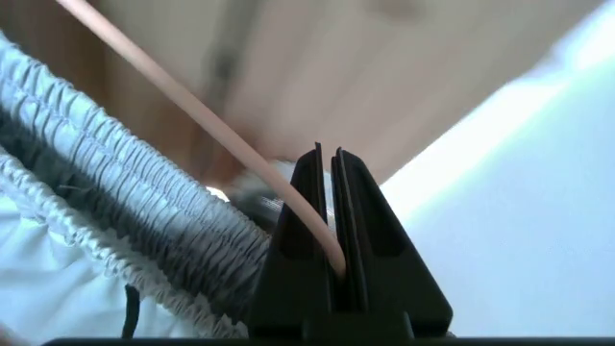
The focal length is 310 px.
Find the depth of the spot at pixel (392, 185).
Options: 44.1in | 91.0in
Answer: 44.1in
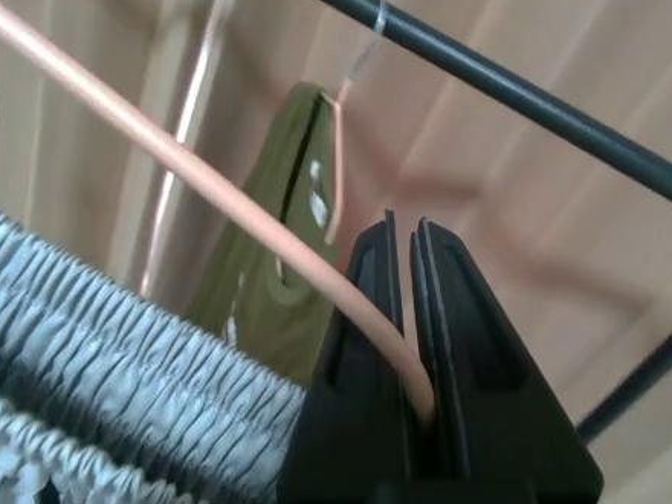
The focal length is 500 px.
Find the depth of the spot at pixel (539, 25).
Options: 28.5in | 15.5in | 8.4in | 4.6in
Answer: 15.5in
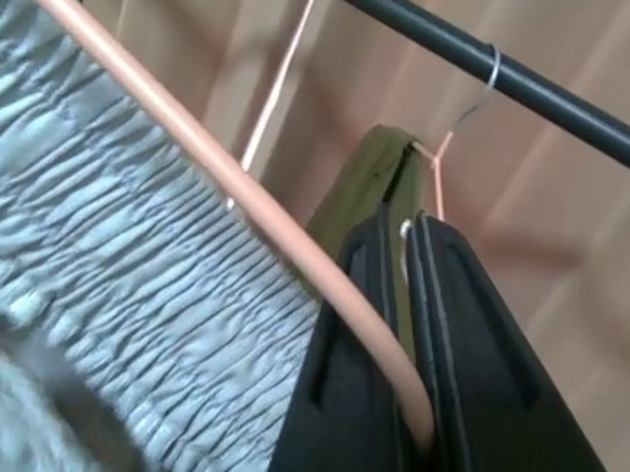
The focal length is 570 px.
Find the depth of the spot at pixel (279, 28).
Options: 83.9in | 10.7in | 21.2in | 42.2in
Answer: 21.2in
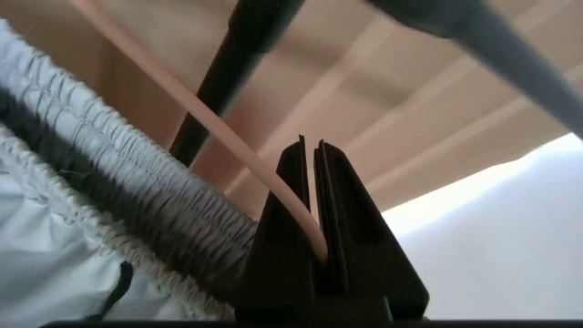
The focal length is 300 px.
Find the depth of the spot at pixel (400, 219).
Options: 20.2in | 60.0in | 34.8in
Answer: 34.8in
